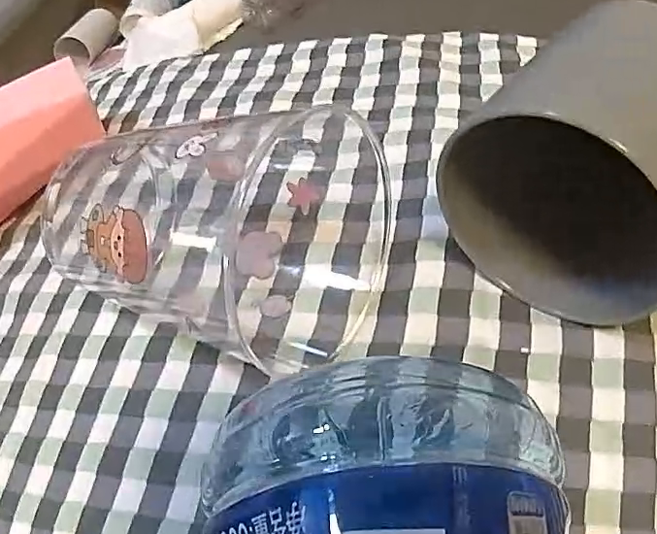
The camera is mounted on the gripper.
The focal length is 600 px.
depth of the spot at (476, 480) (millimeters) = 82
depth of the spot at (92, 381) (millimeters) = 191
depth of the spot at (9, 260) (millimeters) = 249
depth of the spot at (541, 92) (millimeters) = 137
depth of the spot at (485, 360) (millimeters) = 165
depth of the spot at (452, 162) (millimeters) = 163
